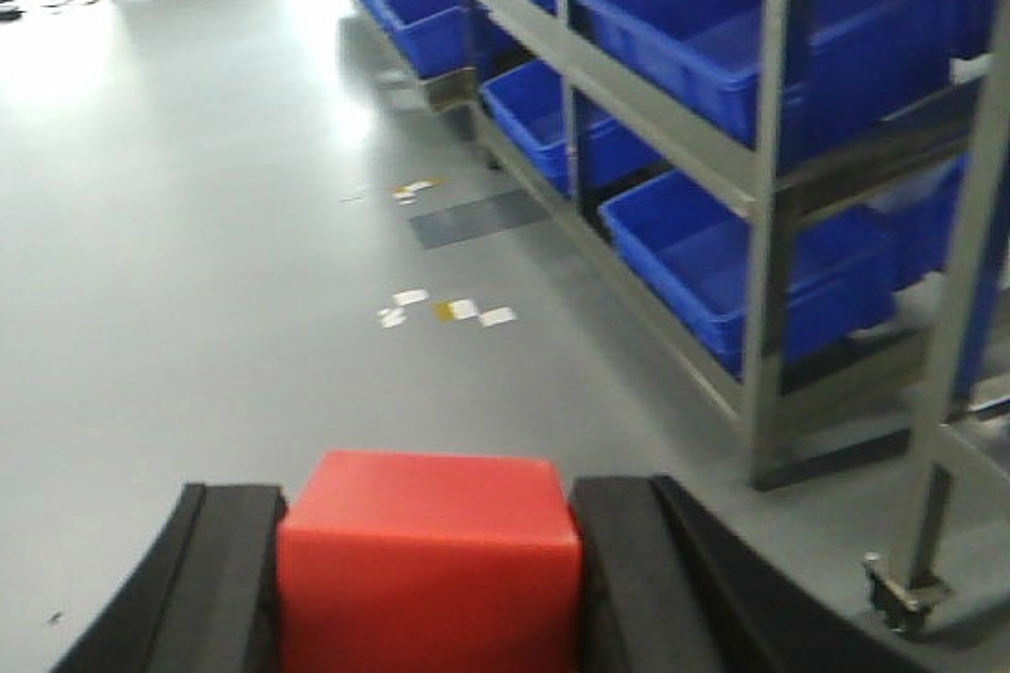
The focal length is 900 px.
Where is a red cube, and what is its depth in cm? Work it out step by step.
Pixel: (430, 567)
Opposite edges: (282, 608), (577, 608)
Apparent size = 577 − 282 = 295 px
Physical size ≈ 3.2 cm
Distance = focal length × physical size / apparent size = 900 × 3.2 / 295 = 9.8 cm
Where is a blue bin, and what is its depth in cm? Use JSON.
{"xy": [677, 238], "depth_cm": 171.5}
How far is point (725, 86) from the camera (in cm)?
116.0
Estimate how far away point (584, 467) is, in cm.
150.7
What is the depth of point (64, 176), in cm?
278.7
